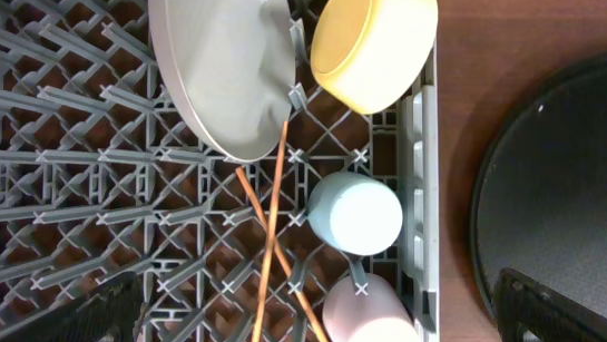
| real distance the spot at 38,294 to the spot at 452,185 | 439mm |
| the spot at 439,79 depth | 373mm |
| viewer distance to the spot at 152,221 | 372mm |
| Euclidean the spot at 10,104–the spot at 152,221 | 177mm |
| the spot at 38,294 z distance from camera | 380mm |
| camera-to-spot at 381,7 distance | 248mm |
